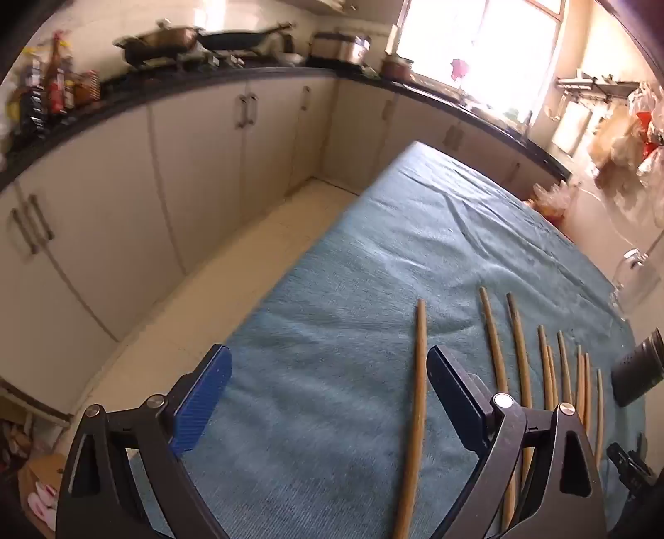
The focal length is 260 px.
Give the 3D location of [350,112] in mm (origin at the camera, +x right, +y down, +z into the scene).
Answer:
(120, -951, 1263)

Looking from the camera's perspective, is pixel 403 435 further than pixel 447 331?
No

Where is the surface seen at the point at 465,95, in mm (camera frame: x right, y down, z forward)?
(828, -1111, 1104)

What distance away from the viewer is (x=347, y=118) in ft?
4.253

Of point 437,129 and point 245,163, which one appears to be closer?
point 245,163

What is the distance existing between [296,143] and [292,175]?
0.217 meters

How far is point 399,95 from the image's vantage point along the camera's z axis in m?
1.079

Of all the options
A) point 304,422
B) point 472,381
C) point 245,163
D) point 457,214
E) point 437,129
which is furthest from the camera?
point 437,129

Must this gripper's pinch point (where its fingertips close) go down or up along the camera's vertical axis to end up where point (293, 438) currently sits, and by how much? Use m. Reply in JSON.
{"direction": "down", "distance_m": 0.041}

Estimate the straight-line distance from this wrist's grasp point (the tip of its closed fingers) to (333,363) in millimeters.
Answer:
11

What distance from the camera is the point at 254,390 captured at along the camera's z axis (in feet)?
0.366

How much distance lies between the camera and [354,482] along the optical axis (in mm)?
90

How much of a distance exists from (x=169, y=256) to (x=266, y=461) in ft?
3.043

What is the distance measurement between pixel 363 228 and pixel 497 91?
194.4cm

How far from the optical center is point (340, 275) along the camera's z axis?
169 millimetres

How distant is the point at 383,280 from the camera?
175mm

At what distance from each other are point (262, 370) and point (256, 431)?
0.032m

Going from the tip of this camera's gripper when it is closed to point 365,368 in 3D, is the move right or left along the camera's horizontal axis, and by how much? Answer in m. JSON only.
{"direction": "right", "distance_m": 0.020}

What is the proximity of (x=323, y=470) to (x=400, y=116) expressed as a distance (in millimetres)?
1494

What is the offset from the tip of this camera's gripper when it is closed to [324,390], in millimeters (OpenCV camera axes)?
(-2, 22, -12)

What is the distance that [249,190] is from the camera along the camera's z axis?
1110mm

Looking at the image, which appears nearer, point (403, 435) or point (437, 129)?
point (403, 435)

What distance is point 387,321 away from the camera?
6.04 inches

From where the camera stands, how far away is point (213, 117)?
0.660m

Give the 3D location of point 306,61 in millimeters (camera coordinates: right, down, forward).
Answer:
(-133, -1245, 1084)

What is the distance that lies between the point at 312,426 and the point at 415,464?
0.181ft

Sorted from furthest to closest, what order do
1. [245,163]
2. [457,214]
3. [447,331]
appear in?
[245,163]
[457,214]
[447,331]
